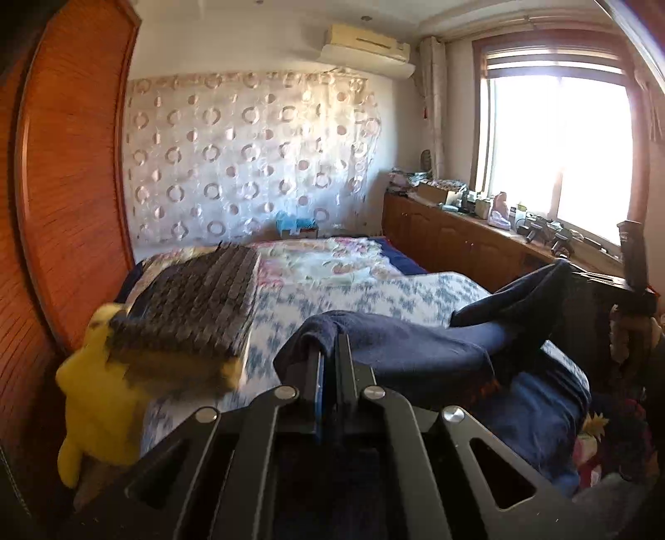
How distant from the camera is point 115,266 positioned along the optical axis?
807 millimetres

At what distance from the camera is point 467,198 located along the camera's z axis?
5.689 ft

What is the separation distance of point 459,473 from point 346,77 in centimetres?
241.4

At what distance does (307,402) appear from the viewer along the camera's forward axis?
7.2 centimetres

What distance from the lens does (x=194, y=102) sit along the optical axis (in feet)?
4.63

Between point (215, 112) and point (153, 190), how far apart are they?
78.1cm

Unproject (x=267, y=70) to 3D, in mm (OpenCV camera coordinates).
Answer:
(-494, -1630, 1494)

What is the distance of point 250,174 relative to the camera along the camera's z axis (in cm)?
184.8

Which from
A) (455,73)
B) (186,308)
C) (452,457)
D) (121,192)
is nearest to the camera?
(452,457)

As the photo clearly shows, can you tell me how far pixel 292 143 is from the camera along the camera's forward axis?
1.85m

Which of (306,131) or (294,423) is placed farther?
(306,131)

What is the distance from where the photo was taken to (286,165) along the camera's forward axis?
1.92 meters

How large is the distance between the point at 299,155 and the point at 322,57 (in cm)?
90.8

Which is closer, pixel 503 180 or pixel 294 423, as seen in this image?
pixel 294 423

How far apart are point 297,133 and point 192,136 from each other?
0.85 m

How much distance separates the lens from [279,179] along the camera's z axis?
76.80 inches

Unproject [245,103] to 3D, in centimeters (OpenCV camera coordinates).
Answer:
(-65.6, -133.6, 156.8)
